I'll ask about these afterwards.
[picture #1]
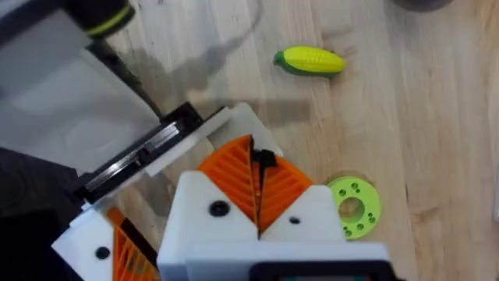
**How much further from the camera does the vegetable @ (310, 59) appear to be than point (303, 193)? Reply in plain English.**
The vegetable @ (310, 59) is farther from the camera than point (303, 193) by 19.6 cm.

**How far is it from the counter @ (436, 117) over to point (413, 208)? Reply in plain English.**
The distance from the counter @ (436, 117) to point (413, 208) is 13.8 cm.

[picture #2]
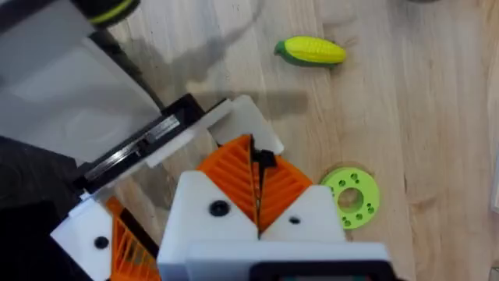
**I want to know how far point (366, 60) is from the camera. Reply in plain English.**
Point (366, 60) sits 39.3 cm from the camera.

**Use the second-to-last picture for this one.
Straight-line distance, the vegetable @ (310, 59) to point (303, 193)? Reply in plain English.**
The distance separating the vegetable @ (310, 59) and point (303, 193) is roughly 23.8 cm.

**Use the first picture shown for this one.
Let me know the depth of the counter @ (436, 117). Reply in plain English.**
The z-distance from the camera to the counter @ (436, 117) is 41.3 cm.

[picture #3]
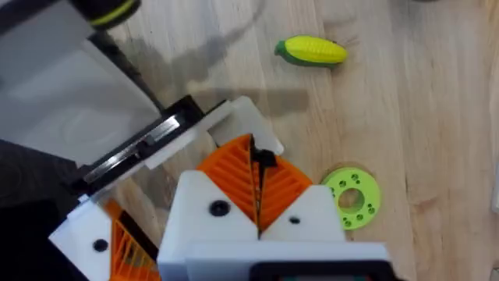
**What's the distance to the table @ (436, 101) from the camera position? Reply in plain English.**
Judging by eye, the table @ (436, 101) is 40.8 cm from the camera.

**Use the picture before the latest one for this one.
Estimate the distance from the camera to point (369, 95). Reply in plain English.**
In camera coordinates, point (369, 95) has a depth of 40.1 cm.

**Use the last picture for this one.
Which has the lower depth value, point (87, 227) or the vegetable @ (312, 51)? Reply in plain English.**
In the depth comparison of point (87, 227) and the vegetable @ (312, 51), the closer one is point (87, 227).

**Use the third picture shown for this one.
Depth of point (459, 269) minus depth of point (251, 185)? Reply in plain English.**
The depth gap between point (251, 185) and the farther point (459, 269) is 28.9 cm.

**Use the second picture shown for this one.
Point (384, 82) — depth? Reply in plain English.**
Measured from the camera, point (384, 82) is 40.0 cm away.

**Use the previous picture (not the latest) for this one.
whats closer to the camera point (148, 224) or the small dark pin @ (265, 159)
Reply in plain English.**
In the comparison between point (148, 224) and the small dark pin @ (265, 159), the closer to the camera is the small dark pin @ (265, 159).

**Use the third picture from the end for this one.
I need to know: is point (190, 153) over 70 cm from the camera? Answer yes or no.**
No

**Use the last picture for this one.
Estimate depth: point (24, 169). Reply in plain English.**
Measured from the camera, point (24, 169) is 121.1 cm away.

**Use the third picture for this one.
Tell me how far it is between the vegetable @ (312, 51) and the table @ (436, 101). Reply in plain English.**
The Euclidean distance from the vegetable @ (312, 51) to the table @ (436, 101) measures 20.6 cm.

